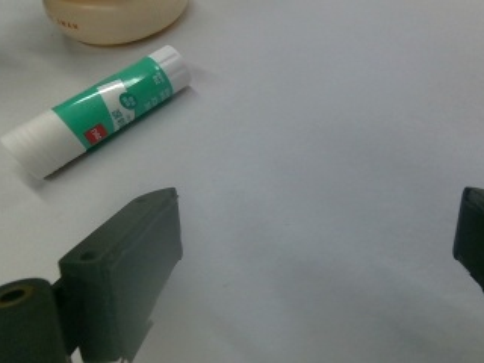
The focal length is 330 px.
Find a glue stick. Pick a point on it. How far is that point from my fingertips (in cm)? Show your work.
Where the fingertips would meet: at (314, 200), depth ≈ 11.2 cm
Glue stick: at (47, 141), depth ≈ 15.4 cm
Forward = object depth − fingertip depth = 15.4 − 11.2 = 4.2 cm
Right of the fingertips ≈ -12.3 cm
Down from the fingertips ≈ -2.5 cm
Distance = √(forward² + right² + down²) = √(4.2² + (-12.3)² + (-2.5)²) = 13.2 cm
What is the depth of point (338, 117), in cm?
18.1
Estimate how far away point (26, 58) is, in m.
0.234
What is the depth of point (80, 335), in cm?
6.2
